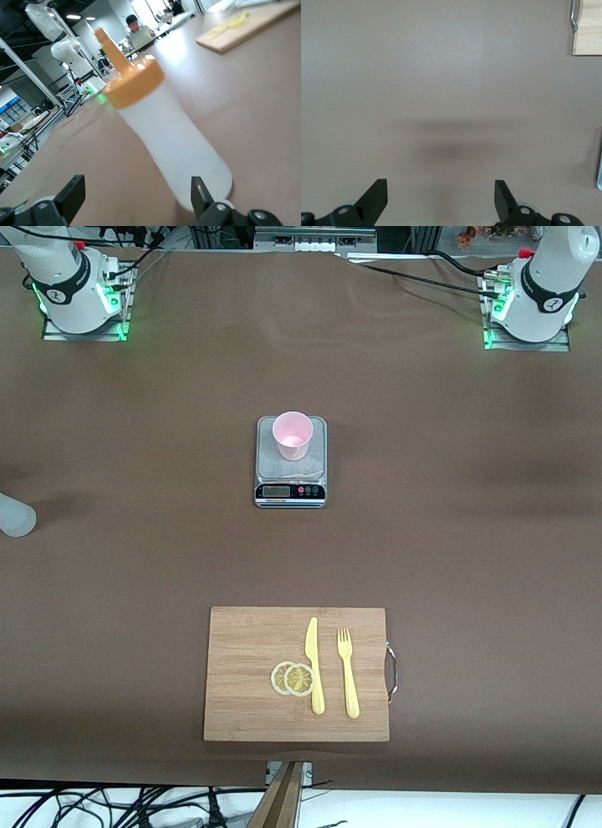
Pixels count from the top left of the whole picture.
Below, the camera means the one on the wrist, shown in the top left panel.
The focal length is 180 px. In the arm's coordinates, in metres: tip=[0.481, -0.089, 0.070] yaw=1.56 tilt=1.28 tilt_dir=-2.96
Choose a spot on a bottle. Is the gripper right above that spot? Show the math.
Bottle: at (164, 137)
Going straight down, the gripper lands at: (180, 222)
Error right in the picture ≈ 0.041 m (measured in the arm's xy plane; from this camera angle, the point appears left of the landing spot)
Error up in the picture ≈ 0.006 m
Picture right, in the arm's axes = (cos(yaw), sin(yaw)) = (cos(1.56), sin(1.56)) = (0.011, 1.000)
Picture up, in the arm's axes = (-sin(yaw), cos(yaw)) = (-1.000, 0.011)
Move = error right × picture right + error up × picture up = 0.041 × (0.011, 1.000) + 0.006 × (-1.000, 0.011) = (-0.006, 0.041) m
New position = tip + move = (0.481, -0.089) + (-0.006, 0.041) = (0.475, -0.048) m
Distance to move = √((-0.006)² + 0.041²) = 0.041 m
Lined up (within 0.02 m)? 0.041 ≥ 0.02, so no
